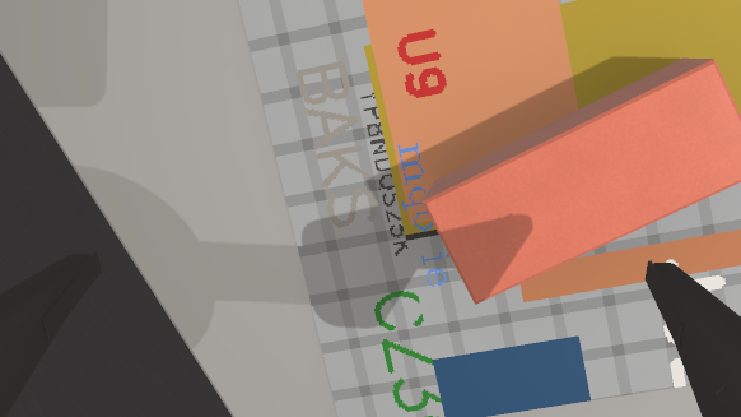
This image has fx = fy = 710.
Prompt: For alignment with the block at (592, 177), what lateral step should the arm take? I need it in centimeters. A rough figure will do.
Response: Maybe 5 centimetres to the right.

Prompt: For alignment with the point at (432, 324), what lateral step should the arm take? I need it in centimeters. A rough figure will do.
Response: Maybe 1 centimetre to the right.

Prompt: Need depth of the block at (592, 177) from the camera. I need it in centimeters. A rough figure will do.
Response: 18 centimetres.

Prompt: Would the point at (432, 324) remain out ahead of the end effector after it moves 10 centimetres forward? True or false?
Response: false

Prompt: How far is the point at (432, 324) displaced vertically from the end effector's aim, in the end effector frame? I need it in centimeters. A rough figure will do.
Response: Shift 7 centimetres down to line up.

